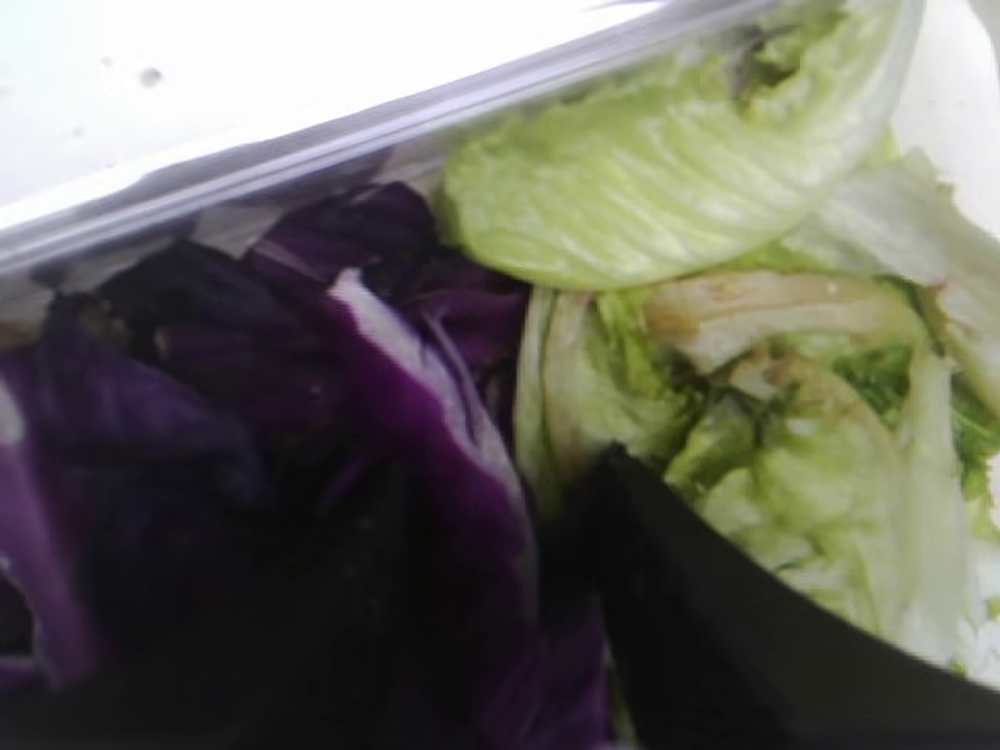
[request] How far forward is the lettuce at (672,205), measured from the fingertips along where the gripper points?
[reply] 1.2 cm
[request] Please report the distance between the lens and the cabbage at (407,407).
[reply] 11.3 cm
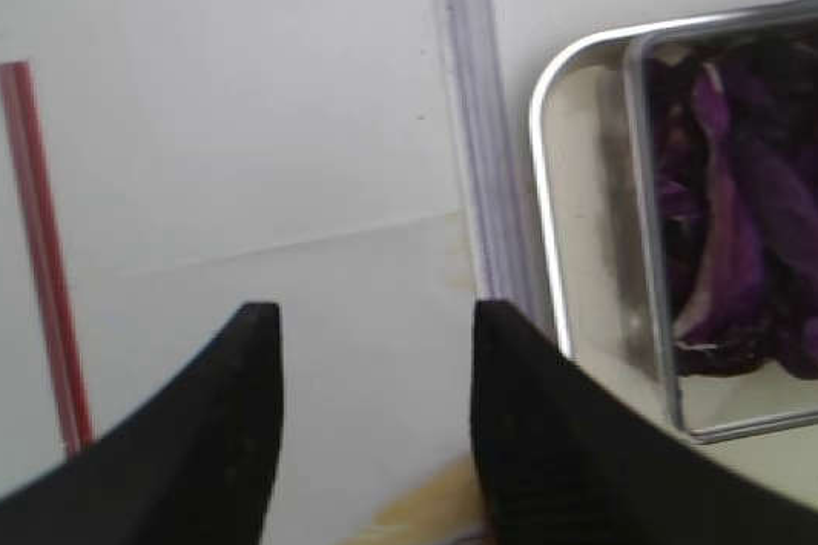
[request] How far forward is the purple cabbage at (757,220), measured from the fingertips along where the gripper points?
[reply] 13.0 cm
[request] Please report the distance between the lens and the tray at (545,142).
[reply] 28.5 cm
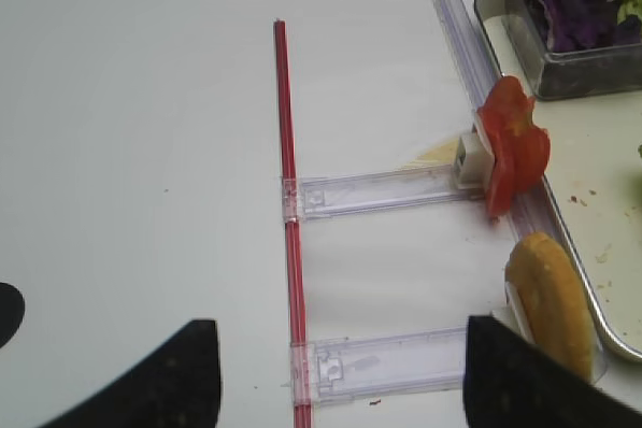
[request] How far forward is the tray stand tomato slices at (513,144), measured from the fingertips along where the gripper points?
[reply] 25.7 cm
